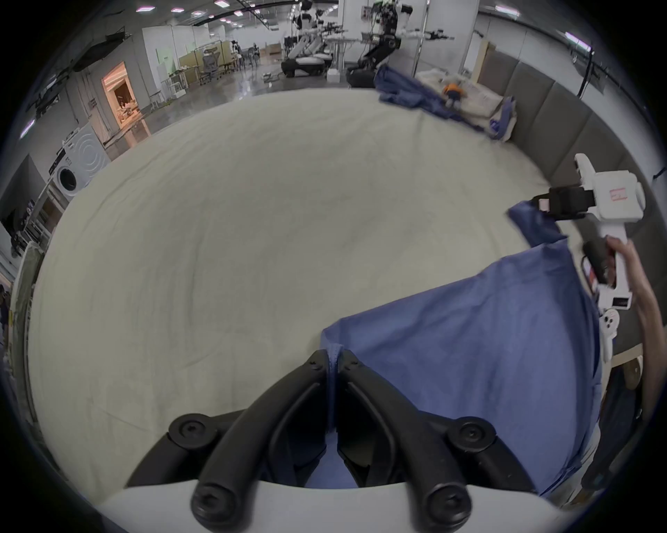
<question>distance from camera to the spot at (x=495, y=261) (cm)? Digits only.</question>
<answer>18.7</answer>
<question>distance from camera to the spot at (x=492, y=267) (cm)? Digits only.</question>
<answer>17.7</answer>
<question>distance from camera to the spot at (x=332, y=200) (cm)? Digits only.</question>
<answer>21.2</answer>
